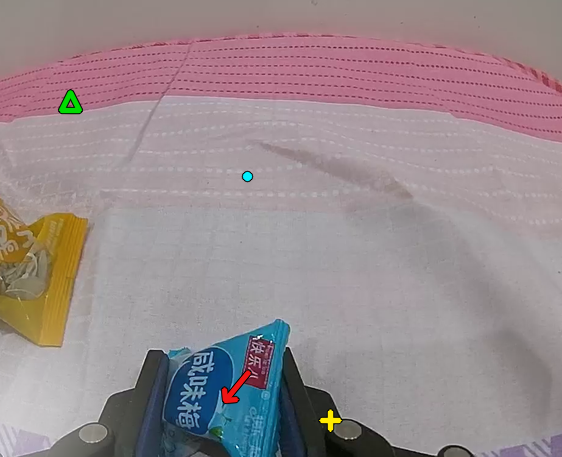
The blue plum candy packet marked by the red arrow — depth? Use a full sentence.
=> The blue plum candy packet marked by the red arrow appears at a camera distance of 88 millimeters.
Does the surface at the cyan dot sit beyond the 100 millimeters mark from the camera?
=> yes
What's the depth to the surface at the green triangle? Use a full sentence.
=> The estimated depth of the surface at the green triangle from the camera is 308 millimeters.
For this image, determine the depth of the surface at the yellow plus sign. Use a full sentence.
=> The distance from the camera to the surface at the yellow plus sign is 82 millimeters.
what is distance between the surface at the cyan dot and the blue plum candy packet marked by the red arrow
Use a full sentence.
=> As the crow flies, the surface at the cyan dot to the blue plum candy packet marked by the red arrow is 153 millimeters.
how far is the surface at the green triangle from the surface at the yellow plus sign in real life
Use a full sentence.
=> The 3D distance between the surface at the yellow plus sign and the surface at the green triangle comes to 356 millimeters.
